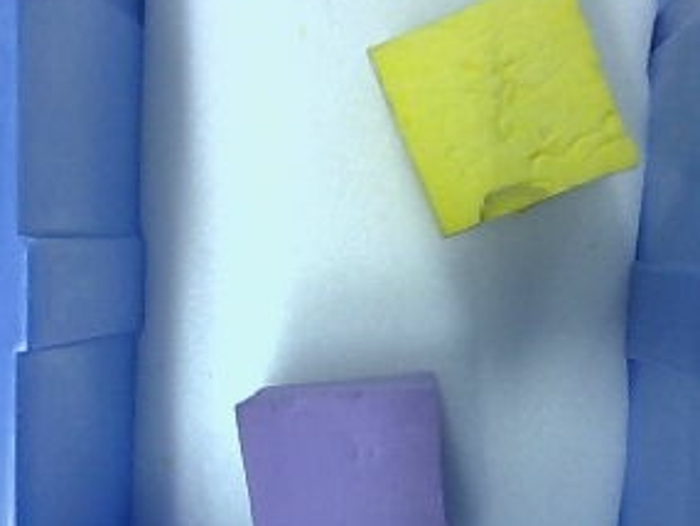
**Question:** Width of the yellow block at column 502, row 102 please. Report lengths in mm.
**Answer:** 61 mm

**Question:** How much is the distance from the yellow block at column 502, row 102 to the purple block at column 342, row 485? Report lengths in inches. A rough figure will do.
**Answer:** 5 in

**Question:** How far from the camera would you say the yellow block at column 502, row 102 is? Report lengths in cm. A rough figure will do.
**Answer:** 33 cm

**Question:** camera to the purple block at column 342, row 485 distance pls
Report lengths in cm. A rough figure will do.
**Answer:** 34 cm

